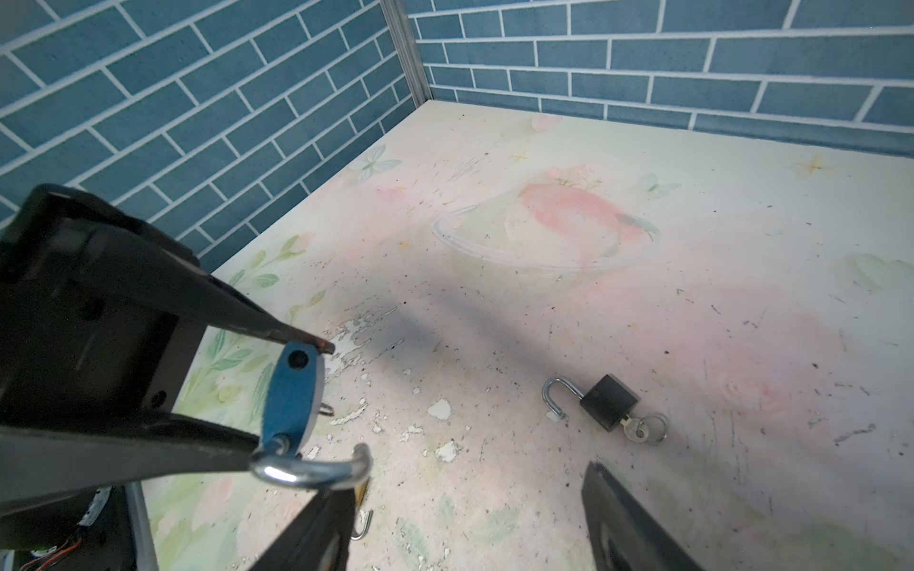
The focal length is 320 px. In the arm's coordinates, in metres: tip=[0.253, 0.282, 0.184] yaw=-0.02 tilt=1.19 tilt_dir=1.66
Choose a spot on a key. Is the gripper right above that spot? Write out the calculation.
Key: pixel (638, 431)
Going straight down, the gripper lands at: (527, 544)
Offset right in the picture ≈ 0.092 m
Offset up in the picture ≈ 0.062 m
Picture right, in the arm's axes = (cos(yaw), sin(yaw)) = (cos(-0.02), sin(-0.02)) = (1.000, -0.020)
Picture up, in the arm's axes = (-sin(yaw), cos(yaw)) = (0.020, 1.000)
Move = offset right × picture right + offset up × picture up = 0.092 × (1.000, -0.020) + 0.062 × (0.020, 1.000) = (0.093, 0.060) m
Goal = tip + move = (0.253, 0.282) + (0.093, 0.060) = (0.346, 0.342) m
Length of the move = √(0.093² + 0.060²) = 0.111 m
Lined up (within 0.02 m)? 0.111 ≥ 0.02, so no
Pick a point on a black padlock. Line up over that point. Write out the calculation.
Black padlock: pixel (608, 402)
Going straight down, the gripper lands at: (527, 544)
Offset right in the picture ≈ 0.074 m
Offset up in the picture ≈ 0.081 m
Picture right, in the arm's axes = (cos(yaw), sin(yaw)) = (cos(-0.02), sin(-0.02)) = (1.000, -0.020)
Picture up, in the arm's axes = (-sin(yaw), cos(yaw)) = (0.020, 1.000)
Move = offset right × picture right + offset up × picture up = 0.074 × (1.000, -0.020) + 0.081 × (0.020, 1.000) = (0.076, 0.080) m
Goal = tip + move = (0.253, 0.282) + (0.076, 0.080) = (0.329, 0.362) m
Length of the move = √(0.076² + 0.080²) = 0.110 m
Lined up before moving (within 0.02 m)? 0.110 ≥ 0.02, so no
